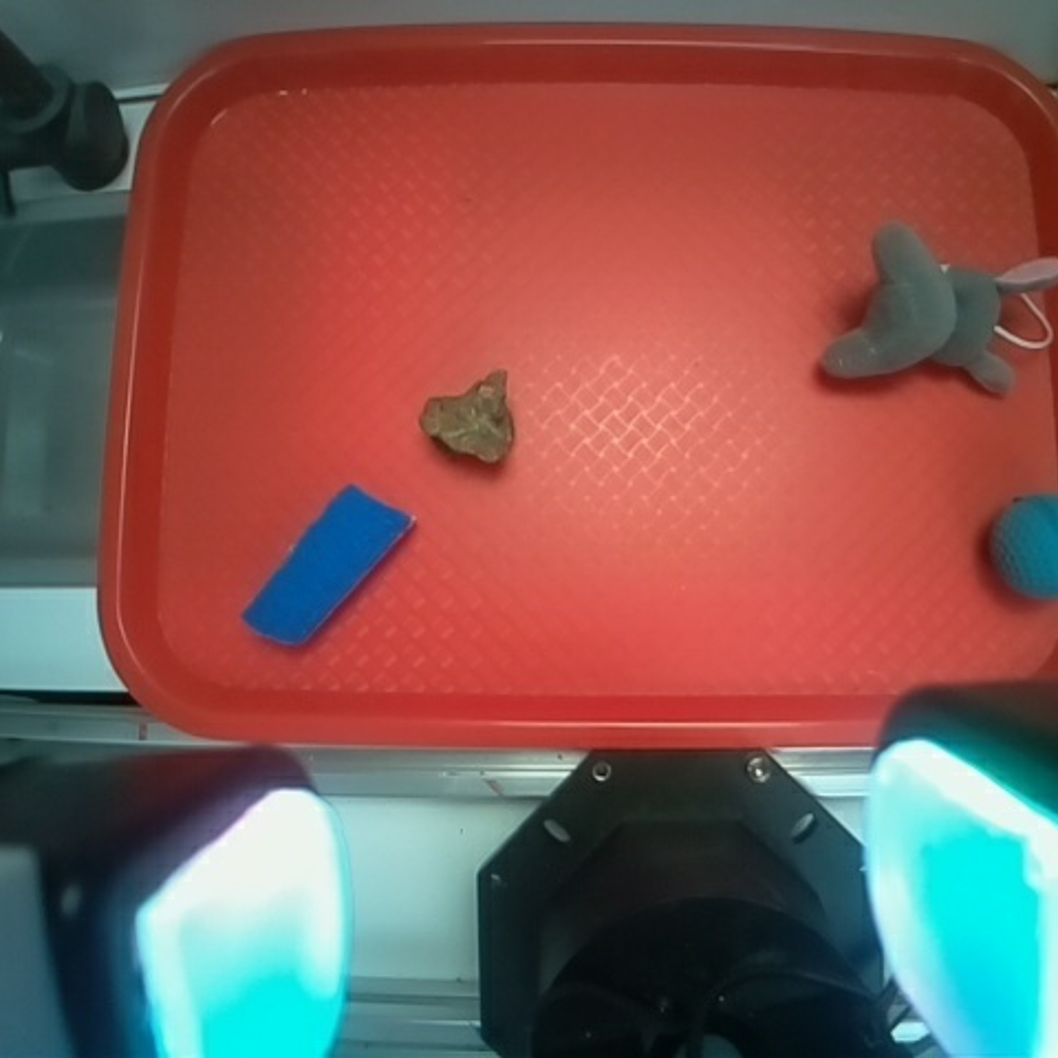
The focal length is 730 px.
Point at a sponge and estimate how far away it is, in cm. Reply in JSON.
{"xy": [327, 567], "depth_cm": 28.2}
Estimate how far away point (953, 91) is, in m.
0.310
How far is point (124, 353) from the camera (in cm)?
28.9
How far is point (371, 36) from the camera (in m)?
0.307
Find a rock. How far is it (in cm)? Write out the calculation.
Location: (468, 415)
Edges: (424, 429), (509, 415)
Apparent size = √((509 - 424)² + (429 - 415)²) = 86 px
Actual size ≈ 3.2 cm
Depth = focal length × actual size / apparent size = 730 × 3.2 / 86 = 27.2 cm
